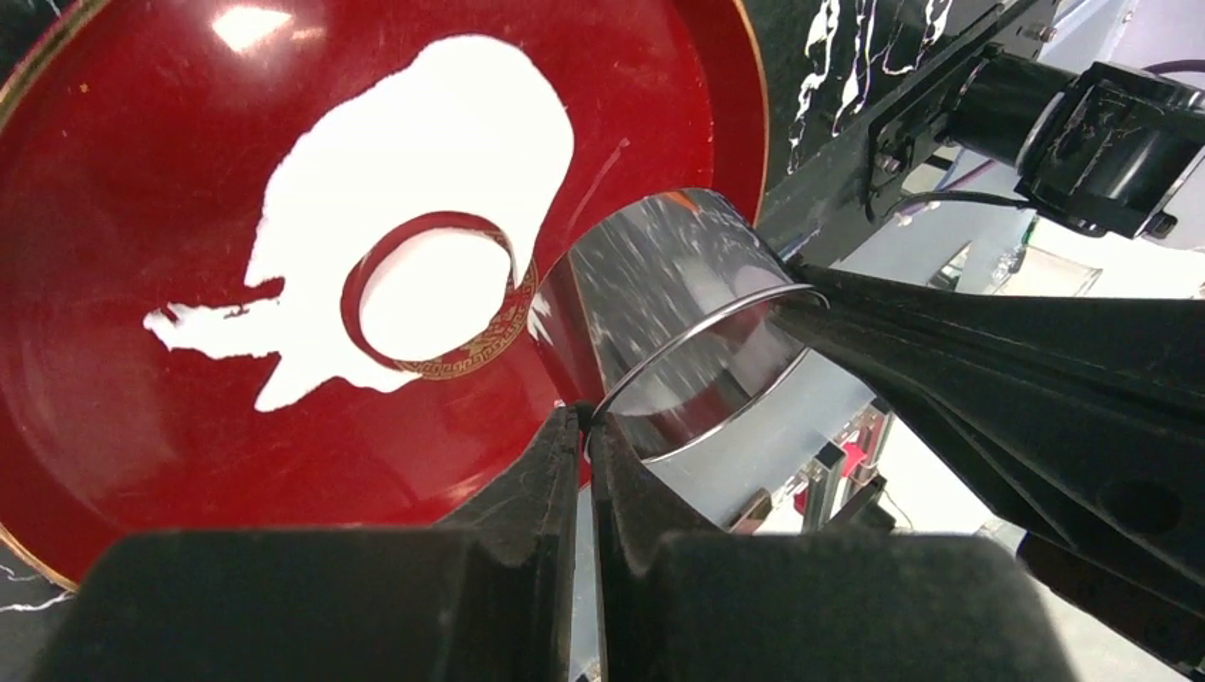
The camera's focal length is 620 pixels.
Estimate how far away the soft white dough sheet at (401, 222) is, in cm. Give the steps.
True size ≈ 14.0 cm
Opposite edges: (271, 373), (535, 68)
Size in pixels = sqrt((535 - 271)^2 + (373 - 68)^2) = 403 px
Depth = focal length * true size / size in pixels = 620 * 14.0 / 403 = 21.5 cm
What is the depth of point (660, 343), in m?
0.135
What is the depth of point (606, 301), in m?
0.144
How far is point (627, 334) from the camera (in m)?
0.139
